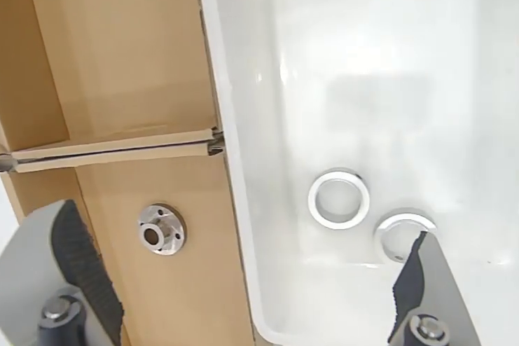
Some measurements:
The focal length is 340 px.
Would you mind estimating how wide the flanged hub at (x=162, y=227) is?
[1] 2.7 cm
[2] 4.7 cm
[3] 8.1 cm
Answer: [2] 4.7 cm
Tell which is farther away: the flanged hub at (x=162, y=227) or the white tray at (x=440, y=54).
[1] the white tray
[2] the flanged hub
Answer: [2] the flanged hub
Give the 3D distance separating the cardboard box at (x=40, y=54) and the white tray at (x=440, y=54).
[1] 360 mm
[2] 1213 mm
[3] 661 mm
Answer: [1] 360 mm
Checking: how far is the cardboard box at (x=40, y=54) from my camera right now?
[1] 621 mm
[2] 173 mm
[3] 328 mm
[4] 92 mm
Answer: [3] 328 mm
